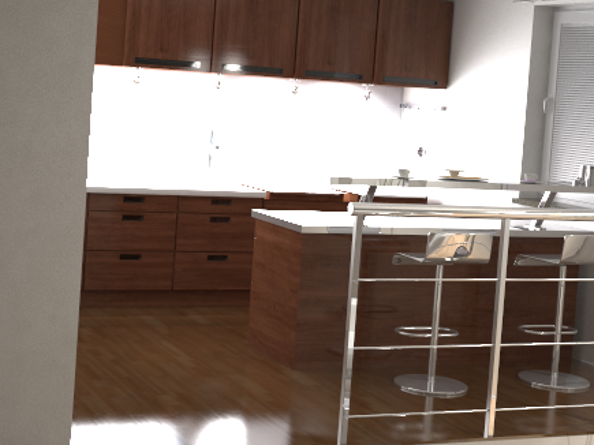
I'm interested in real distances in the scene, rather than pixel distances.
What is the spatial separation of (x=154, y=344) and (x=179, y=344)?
0.48ft

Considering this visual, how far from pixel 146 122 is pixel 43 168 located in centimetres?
395

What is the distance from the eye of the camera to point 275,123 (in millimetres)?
8851

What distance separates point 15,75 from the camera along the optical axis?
4.41 metres

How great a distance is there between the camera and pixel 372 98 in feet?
30.1

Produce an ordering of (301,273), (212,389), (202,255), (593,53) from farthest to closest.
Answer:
(202,255), (593,53), (301,273), (212,389)

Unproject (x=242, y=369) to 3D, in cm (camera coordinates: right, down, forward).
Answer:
(-30, 78, 647)

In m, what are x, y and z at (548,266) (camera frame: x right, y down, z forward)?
(1.47, 0.25, 7.19)

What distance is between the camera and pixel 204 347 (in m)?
6.92

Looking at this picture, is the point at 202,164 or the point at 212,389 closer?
the point at 212,389

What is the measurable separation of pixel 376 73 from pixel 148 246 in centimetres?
204

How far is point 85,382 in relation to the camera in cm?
591

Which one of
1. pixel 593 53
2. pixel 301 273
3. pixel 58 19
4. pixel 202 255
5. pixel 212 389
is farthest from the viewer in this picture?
pixel 202 255

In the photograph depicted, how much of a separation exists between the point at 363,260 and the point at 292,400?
106 centimetres

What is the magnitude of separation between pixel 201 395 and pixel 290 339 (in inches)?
33.6

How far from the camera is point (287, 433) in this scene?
5.35 metres

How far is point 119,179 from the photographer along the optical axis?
27.2ft

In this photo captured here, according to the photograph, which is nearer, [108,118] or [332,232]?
[332,232]

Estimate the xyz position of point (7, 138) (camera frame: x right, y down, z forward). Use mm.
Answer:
(-1089, -316, 4431)

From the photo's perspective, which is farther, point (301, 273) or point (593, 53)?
point (593, 53)

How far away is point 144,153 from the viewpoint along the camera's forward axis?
832cm

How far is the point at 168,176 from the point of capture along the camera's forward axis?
8538 millimetres

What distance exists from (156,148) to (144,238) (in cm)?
88
